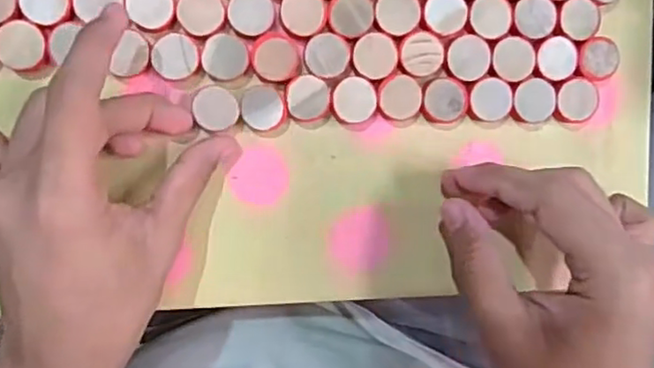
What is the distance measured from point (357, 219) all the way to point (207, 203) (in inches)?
2.92

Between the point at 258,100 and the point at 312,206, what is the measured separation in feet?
0.197

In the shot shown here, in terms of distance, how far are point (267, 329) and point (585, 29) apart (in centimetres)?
24.7

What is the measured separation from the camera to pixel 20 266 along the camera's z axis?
237mm

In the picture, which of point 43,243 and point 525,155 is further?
point 525,155

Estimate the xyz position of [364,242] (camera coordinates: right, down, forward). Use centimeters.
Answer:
(1.9, 2.9, 33.0)

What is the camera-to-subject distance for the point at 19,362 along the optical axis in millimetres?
260

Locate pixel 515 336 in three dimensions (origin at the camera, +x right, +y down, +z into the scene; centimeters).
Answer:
(7.7, 6.2, 26.9)

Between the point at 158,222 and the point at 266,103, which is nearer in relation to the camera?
the point at 158,222

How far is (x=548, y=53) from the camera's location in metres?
0.319

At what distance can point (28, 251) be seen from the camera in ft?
0.763

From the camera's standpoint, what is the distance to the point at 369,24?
0.306 m

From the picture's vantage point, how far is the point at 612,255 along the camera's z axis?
0.252 meters

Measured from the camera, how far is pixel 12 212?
233mm

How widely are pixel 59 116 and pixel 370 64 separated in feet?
0.470

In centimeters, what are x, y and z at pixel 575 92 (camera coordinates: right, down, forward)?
(12.4, -4.6, 32.4)

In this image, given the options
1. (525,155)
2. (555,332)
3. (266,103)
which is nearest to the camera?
(555,332)

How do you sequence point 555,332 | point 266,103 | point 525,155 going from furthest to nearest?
point 525,155
point 266,103
point 555,332

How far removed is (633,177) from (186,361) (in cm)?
27.8

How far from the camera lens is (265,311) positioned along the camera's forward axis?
0.402 meters

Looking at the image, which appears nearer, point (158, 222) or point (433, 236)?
point (158, 222)

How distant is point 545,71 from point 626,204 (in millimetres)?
74

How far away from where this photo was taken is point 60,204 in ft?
0.751
